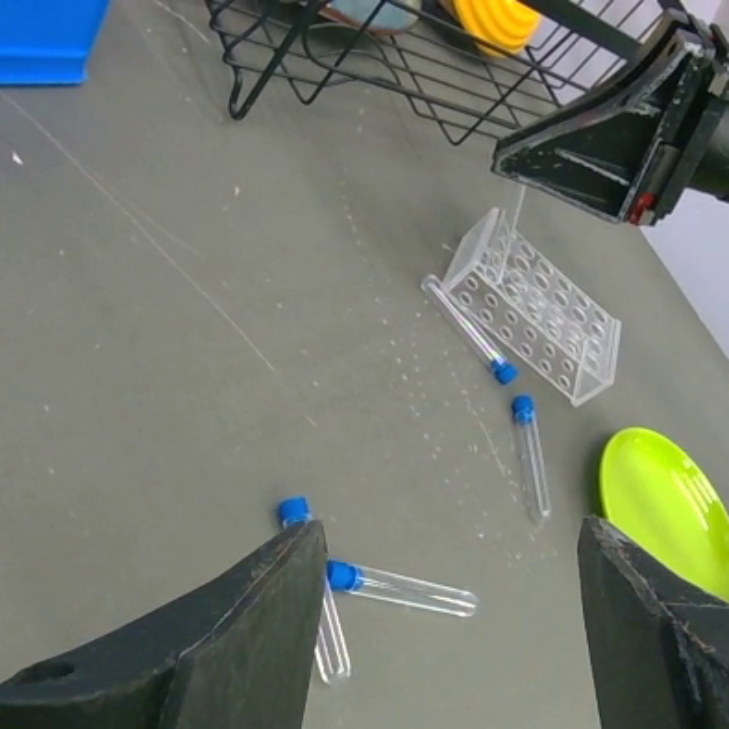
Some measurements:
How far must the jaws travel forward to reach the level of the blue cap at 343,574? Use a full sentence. The gripper's remaining advance to be level with the blue cap at 343,574 is 8.6 centimeters.
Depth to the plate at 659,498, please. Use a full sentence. The plate at 659,498 has a depth from the camera of 53.5 centimeters.
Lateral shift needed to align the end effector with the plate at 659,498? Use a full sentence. The lateral move that lines the hand up with the plate at 659,498 is 15.6 centimeters right.
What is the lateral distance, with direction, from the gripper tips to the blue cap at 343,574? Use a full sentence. Centering the tool tip on the blue cap at 343,574 calls for a sideways translation of 4.8 centimeters left.
